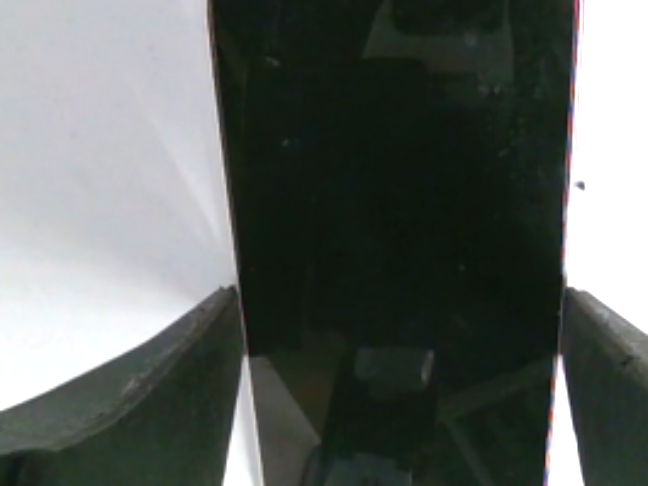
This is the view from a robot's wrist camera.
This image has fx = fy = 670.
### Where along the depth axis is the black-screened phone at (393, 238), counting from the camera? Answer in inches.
Approximately 5 inches.

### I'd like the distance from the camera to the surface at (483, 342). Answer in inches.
Looks like 6 inches.

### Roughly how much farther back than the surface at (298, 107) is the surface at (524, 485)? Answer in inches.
The surface at (524, 485) is farther by 1 inch.

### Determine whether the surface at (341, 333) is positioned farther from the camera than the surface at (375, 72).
Yep

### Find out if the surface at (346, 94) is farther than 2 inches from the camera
Yep

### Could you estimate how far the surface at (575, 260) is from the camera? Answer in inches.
Maybe 6 inches.

